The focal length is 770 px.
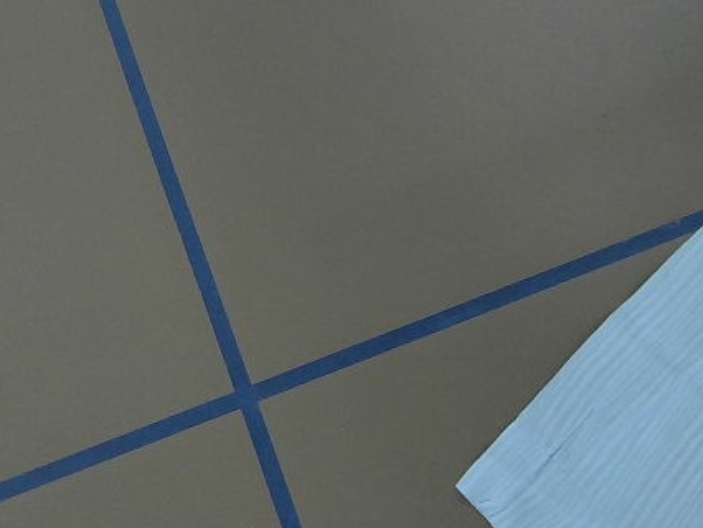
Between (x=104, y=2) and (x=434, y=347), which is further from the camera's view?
(x=104, y=2)

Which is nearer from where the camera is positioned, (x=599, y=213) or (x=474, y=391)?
(x=474, y=391)

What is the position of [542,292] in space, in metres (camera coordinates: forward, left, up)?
(0.448, -0.110, -0.017)

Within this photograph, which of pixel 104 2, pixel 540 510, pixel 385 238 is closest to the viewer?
pixel 540 510

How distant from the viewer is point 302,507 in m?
0.412

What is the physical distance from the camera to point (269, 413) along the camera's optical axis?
42.3 centimetres

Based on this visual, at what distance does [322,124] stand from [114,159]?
126 mm

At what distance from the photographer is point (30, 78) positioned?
0.467 m

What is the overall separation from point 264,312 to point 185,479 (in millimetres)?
100

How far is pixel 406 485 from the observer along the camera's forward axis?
0.417 m

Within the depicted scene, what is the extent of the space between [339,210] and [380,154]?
44mm

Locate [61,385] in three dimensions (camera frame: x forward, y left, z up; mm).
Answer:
(423, 161, -67)

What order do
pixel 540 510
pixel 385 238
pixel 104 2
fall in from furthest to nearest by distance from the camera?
pixel 104 2 > pixel 385 238 > pixel 540 510

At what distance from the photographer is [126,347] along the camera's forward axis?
0.429 metres

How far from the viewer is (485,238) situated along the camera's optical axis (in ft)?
1.488

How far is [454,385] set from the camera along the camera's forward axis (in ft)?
1.417

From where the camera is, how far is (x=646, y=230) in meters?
0.460

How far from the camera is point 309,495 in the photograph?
0.414 m

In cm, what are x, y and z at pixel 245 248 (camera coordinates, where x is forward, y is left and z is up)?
(44.6, 6.2, 0.9)

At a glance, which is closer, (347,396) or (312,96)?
(347,396)

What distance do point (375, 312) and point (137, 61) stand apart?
21.4 centimetres

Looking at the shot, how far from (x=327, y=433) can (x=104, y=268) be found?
159 millimetres

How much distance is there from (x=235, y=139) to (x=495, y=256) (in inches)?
6.72
